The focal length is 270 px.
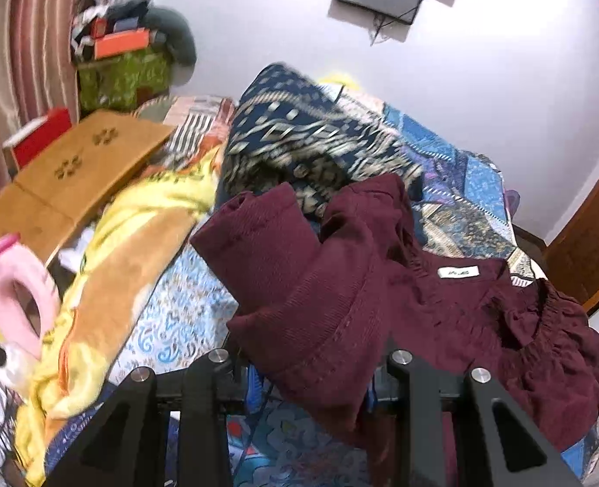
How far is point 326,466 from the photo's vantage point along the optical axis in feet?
0.59

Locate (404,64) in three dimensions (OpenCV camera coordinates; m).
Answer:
(0.533, -0.931, 1.078)

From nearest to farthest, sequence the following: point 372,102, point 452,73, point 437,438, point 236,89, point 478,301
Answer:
point 437,438 < point 478,301 < point 372,102 < point 452,73 < point 236,89

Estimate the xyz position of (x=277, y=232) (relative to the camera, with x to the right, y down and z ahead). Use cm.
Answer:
(-0.7, -0.3, 8.1)

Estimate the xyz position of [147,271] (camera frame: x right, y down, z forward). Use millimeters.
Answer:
(-170, 32, 261)

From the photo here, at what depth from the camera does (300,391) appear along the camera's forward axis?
7.7cm

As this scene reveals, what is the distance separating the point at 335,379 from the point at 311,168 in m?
0.19

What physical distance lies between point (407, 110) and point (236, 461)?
1571mm

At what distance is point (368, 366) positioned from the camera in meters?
0.07

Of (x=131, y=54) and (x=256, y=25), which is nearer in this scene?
(x=131, y=54)

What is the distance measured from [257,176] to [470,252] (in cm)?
33.9

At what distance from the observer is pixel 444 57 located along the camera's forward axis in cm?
98.4

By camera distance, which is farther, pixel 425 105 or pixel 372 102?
pixel 425 105

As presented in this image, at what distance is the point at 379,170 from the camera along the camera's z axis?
0.24 meters

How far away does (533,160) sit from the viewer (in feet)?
3.96

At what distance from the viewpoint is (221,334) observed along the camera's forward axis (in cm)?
27.5

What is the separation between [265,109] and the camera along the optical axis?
0.23 m

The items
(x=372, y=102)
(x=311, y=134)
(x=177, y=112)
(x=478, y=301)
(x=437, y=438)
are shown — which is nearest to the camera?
(x=437, y=438)

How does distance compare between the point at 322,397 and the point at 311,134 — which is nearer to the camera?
the point at 322,397

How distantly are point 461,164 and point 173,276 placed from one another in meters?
0.76

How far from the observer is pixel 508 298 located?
271mm

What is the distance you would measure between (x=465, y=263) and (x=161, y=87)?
1639 mm

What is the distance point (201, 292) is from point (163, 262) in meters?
0.06
